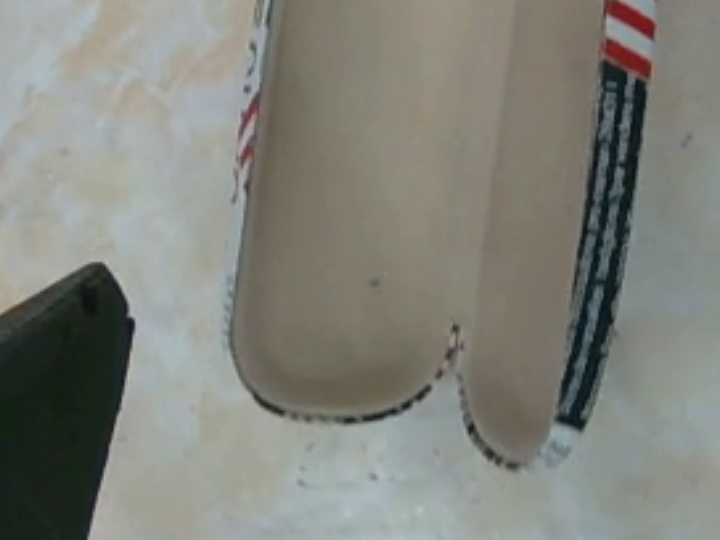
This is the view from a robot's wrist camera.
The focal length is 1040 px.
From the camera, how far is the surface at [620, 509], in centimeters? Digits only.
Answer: 25.9
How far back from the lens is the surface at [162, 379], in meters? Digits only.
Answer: 0.306
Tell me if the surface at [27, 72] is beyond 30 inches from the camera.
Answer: Nope.
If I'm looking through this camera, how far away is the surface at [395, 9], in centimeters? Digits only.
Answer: 27.4
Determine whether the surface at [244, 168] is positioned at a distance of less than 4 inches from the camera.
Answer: Nope.
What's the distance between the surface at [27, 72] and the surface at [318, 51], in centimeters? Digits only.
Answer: 12.0
